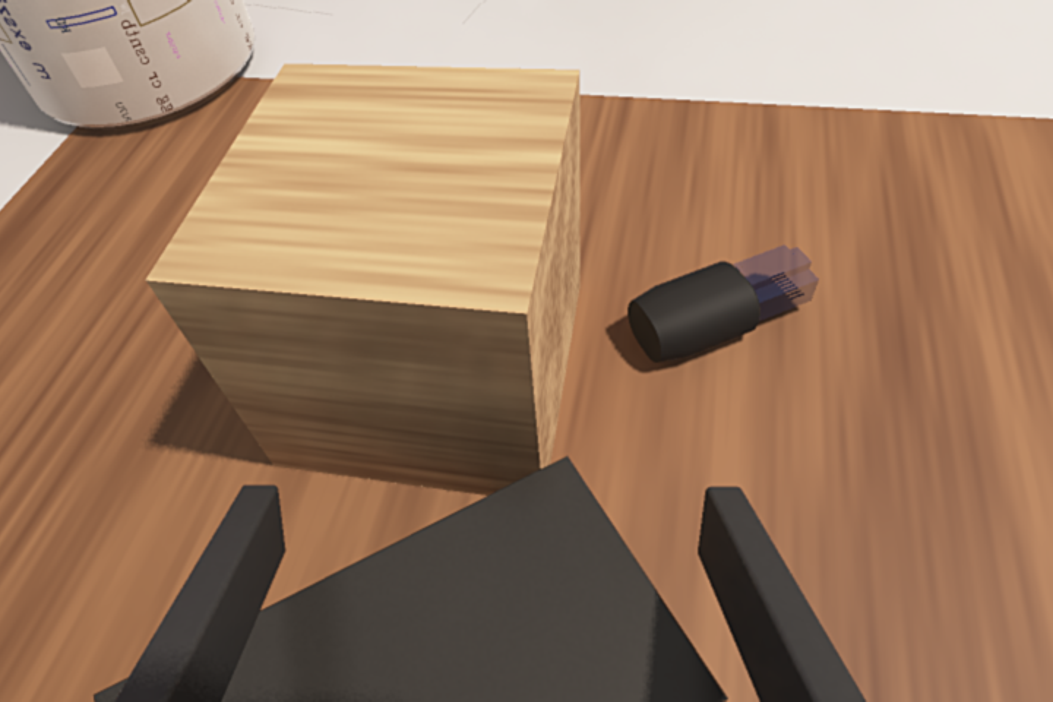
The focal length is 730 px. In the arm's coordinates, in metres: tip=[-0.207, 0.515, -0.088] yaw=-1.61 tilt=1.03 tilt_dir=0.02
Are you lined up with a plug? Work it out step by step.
Plug: at (718, 303)
Going straight down, the gripper lands at: (496, 544)
Gap right in the image ≈ 0.044 m
Gap up in the image ≈ 0.055 m
Image right, in the arm's axes = (cos(yaw), sin(yaw)) = (cos(-1.61), sin(-1.61)) = (-0.039, -0.999)
Image up, in the arm's axes = (-sin(yaw), cos(yaw)) = (0.999, -0.039)
Move = gap right × image right + gap up × image up = 0.044 × (-0.039, -0.999) + 0.055 × (0.999, -0.039) = (0.053, -0.046) m
New position = tip + move = (-0.207, 0.515) + (0.053, -0.046) = (-0.154, 0.469) m
Length of the move = √(0.053² + (-0.046)²) = 0.070 m
Lined up (within 0.02 m)? 0.070 ≥ 0.02, so no
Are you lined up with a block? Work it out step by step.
Block: at (391, 271)
Going straight down, the gripper lands at: (496, 544)
Gap right in the image ≈ -0.012 m
Gap up in the image ≈ 0.029 m
Image right, in the arm's axes = (cos(yaw), sin(yaw)) = (cos(-1.61), sin(-1.61)) = (-0.039, -0.999)
Image up, in the arm's axes = (-sin(yaw), cos(yaw)) = (0.999, -0.039)
Move = gap right × image right + gap up × image up = -0.012 × (-0.039, -0.999) + 0.029 × (0.999, -0.039) = (0.029, 0.011) m
New position = tip + move = (-0.207, 0.515) + (0.029, 0.011) = (-0.178, 0.526) m
Length of the move = √(0.029² + 0.011²) = 0.031 m
Lined up (within 0.02 m)? 0.031 ≥ 0.02, so no
